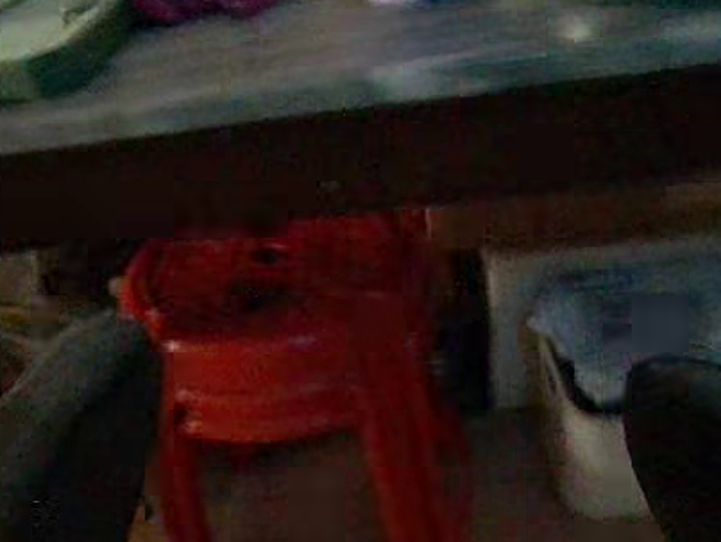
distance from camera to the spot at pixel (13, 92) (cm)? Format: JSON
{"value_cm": 37.5}
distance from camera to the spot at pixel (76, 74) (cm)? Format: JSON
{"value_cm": 39.0}
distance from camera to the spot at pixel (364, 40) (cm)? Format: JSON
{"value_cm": 40.0}
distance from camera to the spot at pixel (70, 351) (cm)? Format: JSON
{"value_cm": 8.4}
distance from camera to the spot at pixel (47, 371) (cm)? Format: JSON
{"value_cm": 7.9}
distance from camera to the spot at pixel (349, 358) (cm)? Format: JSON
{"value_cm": 61.1}
